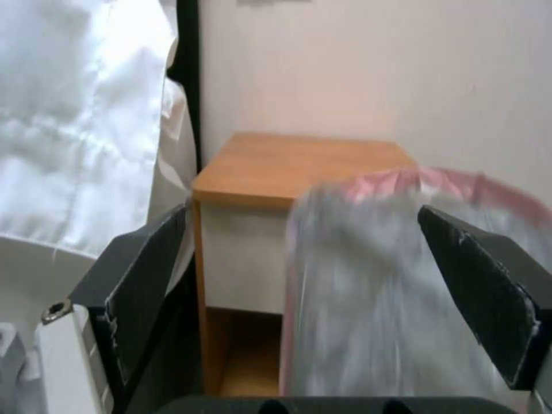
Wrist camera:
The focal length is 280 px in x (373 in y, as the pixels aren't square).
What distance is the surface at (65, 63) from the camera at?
Approx. 14.1 cm

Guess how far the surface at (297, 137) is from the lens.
Approx. 69.2 cm

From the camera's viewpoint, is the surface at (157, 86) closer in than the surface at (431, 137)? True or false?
True

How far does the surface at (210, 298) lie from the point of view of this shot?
Approx. 46.5 cm

